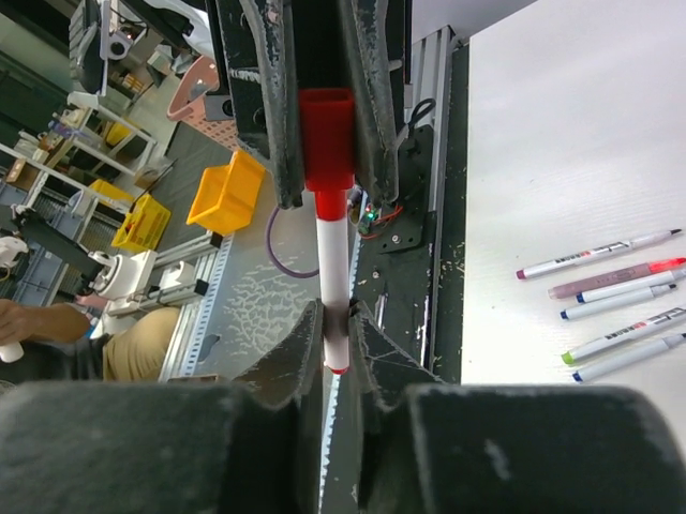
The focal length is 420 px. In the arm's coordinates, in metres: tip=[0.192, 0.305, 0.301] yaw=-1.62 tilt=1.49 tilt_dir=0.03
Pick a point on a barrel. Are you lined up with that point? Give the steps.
Barrel: at (334, 252)
Where the gripper would land if lowered vertically: (562, 427)
Gap right in the picture ~ 0.022 m (as if seen from straight overhead; perspective puts the point's pixel left of the landing spot)
Gap up in the picture ~ 0.000 m
Picture right, in the arm's axes = (cos(yaw), sin(yaw)) = (cos(-1.62), sin(-1.62)) = (-0.049, -0.999)
Picture up, in the arm's axes = (-sin(yaw), cos(yaw)) = (0.999, -0.049)
Move = gap right * picture right + gap up * picture up = 0.022 * (-0.049, -0.999) + 0.000 * (0.999, -0.049) = (-0.001, -0.022) m
Goal = tip + move = (0.192, 0.305) + (-0.001, -0.022) = (0.191, 0.283) m
Length of the move = sqrt((-0.001)**2 + (-0.022)**2) = 0.022 m
Lined up (within 0.02 m)? 0.022 >= 0.02, so no
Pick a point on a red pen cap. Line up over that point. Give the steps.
Red pen cap: at (326, 136)
Where the gripper would land if lowered vertically: (562, 427)
Gap right in the picture ~ 0.043 m (as if seen from straight overhead; perspective puts the point's pixel left of the landing spot)
Gap up in the picture ~ 0.008 m
Picture right, in the arm's axes = (cos(yaw), sin(yaw)) = (cos(-1.62), sin(-1.62)) = (-0.049, -0.999)
Picture up, in the arm's axes = (-sin(yaw), cos(yaw)) = (0.999, -0.049)
Move = gap right * picture right + gap up * picture up = 0.043 * (-0.049, -0.999) + 0.008 * (0.999, -0.049) = (0.006, -0.043) m
Goal = tip + move = (0.192, 0.305) + (0.006, -0.043) = (0.198, 0.262) m
Length of the move = sqrt(0.006**2 + (-0.043)**2) = 0.043 m
Lined up before moving (within 0.02 m)? 0.043 >= 0.02, so no
